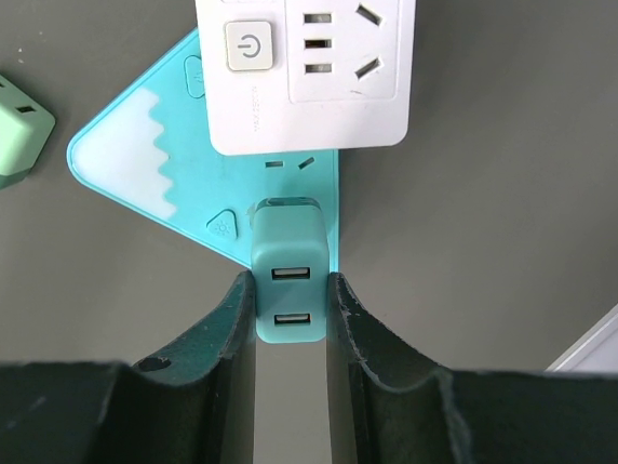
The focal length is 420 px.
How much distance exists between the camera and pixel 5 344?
288 millimetres

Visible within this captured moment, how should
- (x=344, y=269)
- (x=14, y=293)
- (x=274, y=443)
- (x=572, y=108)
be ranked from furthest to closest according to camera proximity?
(x=274, y=443), (x=14, y=293), (x=344, y=269), (x=572, y=108)

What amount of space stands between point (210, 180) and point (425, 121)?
4.21 inches

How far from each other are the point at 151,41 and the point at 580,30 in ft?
0.645

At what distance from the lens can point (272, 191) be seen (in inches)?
7.41

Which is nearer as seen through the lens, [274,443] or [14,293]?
[14,293]

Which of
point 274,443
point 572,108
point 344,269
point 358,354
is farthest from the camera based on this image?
point 274,443

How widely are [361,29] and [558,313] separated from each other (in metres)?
0.210

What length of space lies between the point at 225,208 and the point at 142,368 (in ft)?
0.400

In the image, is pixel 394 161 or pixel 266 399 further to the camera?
pixel 266 399

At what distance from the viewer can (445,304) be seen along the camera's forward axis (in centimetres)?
24.7

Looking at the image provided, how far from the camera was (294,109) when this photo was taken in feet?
0.390

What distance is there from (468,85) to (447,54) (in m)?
0.018

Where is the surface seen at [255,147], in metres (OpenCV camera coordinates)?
(-0.015, -0.024, 0.122)

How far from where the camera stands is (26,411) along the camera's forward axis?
3.2cm

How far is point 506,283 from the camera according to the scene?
238 millimetres

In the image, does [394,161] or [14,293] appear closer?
[394,161]

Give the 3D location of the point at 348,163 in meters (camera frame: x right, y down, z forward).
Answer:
(0.020, -0.035, 0.218)

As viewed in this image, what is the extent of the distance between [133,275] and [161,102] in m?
0.126

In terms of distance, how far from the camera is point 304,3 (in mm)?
108

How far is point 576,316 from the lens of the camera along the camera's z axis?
0.798 ft

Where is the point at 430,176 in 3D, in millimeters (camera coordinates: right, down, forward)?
(62, -28, 217)

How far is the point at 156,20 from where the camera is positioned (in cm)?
19.7
